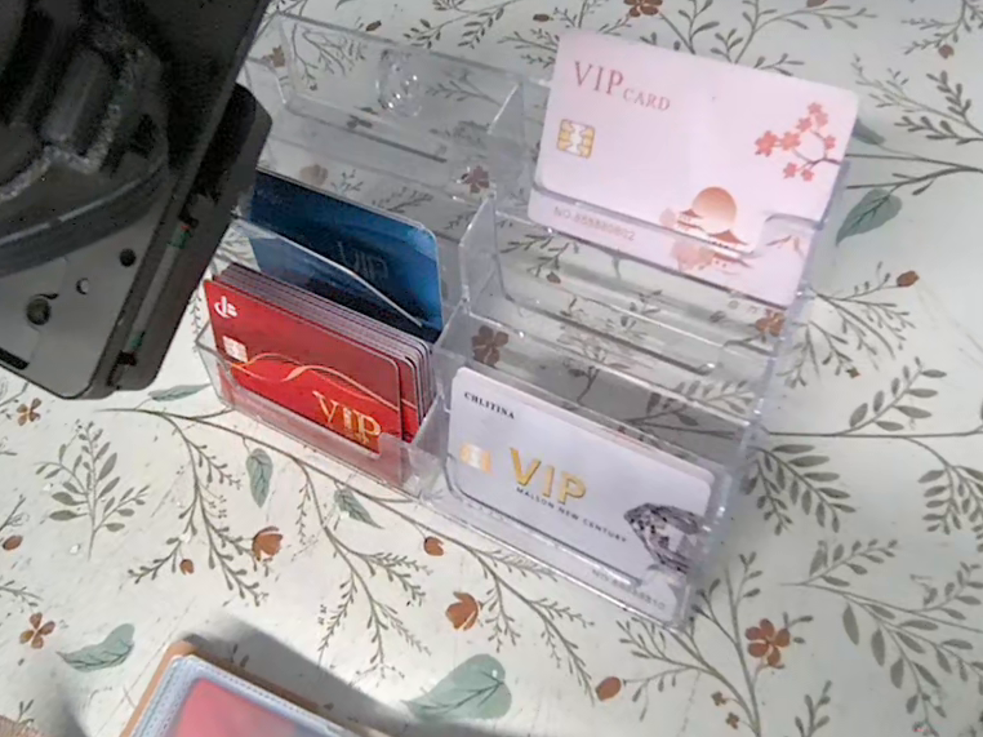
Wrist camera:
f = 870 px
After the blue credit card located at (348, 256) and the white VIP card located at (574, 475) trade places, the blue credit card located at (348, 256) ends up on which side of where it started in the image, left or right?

right

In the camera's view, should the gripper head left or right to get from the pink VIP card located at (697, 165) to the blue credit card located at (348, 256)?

left

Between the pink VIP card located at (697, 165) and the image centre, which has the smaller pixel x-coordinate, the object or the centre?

the centre

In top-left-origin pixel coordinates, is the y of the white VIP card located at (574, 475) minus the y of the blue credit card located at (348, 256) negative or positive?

positive

